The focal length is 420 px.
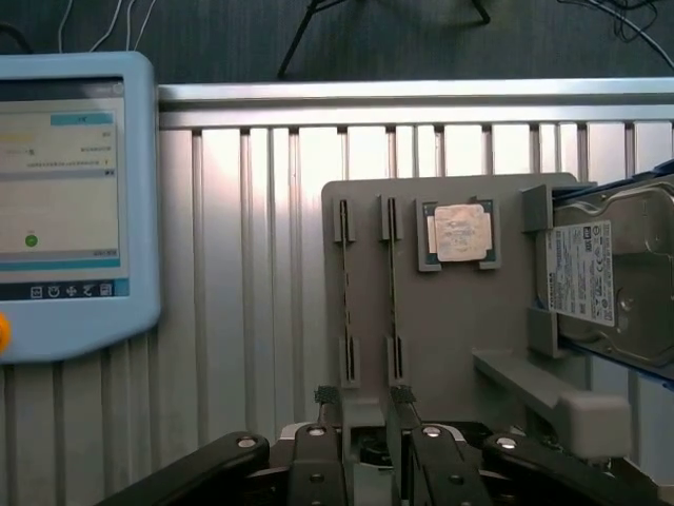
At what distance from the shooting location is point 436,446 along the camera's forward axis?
9.4 centimetres

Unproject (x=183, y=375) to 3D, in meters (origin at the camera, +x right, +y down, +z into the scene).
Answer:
(-0.124, 0.096, 0.337)

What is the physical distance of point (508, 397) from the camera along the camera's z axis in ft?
1.093

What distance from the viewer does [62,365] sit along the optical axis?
33.8 cm

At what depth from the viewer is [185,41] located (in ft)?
3.864

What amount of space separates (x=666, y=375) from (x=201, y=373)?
0.307 meters

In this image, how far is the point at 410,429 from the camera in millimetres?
107

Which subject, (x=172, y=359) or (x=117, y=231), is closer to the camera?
(x=117, y=231)

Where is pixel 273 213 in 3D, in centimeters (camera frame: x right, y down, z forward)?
(-5.1, -3.7, 34.0)

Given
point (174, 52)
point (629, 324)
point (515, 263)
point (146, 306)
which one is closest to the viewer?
point (629, 324)

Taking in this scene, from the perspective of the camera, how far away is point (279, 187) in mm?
340

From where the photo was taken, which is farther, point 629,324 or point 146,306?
point 146,306

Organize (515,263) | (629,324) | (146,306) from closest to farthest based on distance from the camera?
(629,324), (146,306), (515,263)

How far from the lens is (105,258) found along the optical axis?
1.001 feet

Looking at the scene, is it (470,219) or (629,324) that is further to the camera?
(470,219)

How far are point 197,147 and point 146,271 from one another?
0.367 ft

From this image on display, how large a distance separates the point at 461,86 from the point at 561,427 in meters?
0.264

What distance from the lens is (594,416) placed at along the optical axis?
0.196 meters

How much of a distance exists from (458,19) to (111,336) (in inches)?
49.45

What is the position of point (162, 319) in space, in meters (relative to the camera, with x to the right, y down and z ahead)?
(-0.141, 0.050, 0.337)

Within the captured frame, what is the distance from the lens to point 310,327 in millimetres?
337

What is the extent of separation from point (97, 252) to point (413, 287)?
0.792ft

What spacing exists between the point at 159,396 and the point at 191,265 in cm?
11.1
